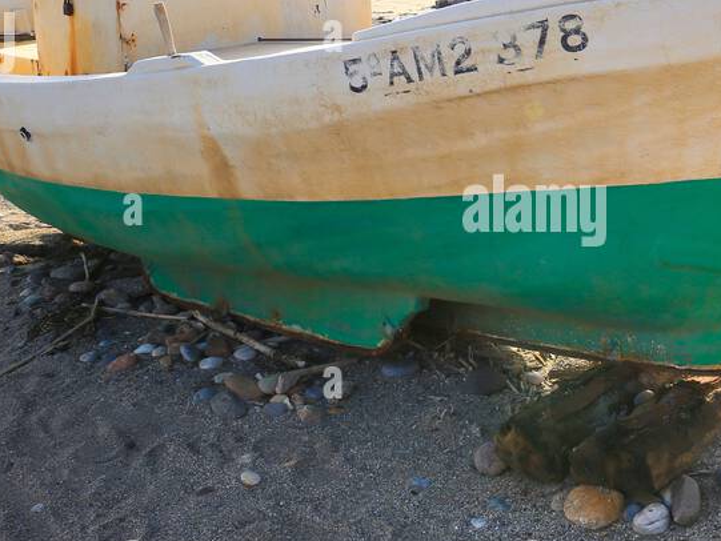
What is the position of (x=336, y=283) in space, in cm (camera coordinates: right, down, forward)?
(-9, 5, 502)

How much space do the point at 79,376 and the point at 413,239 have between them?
5.90ft

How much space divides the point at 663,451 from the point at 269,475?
4.76ft

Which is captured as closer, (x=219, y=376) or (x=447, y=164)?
(x=447, y=164)

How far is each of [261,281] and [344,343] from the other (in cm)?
53

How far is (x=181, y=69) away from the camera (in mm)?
4970

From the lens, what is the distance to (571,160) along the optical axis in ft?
13.4

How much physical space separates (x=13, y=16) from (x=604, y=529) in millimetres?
6220

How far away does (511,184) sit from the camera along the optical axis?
425 centimetres

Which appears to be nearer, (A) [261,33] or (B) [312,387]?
(B) [312,387]

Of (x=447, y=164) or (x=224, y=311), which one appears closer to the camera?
(x=447, y=164)

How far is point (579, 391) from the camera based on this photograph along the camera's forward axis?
4411mm

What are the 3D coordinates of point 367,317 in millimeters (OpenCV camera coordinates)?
(31, 191, 4991)

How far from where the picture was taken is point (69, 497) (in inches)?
182

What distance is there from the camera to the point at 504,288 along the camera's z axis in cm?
449

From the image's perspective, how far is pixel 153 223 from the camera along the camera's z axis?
18.2 ft

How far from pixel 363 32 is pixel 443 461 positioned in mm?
1553

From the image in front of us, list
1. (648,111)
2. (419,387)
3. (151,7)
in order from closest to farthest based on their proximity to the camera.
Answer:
(648,111) < (419,387) < (151,7)

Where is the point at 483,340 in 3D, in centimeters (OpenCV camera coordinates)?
(52, 29, 513)

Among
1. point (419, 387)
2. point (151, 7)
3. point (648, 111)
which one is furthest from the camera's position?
point (151, 7)

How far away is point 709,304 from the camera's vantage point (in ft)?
13.4

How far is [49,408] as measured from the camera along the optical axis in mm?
5310

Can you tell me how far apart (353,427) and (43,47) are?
295 centimetres
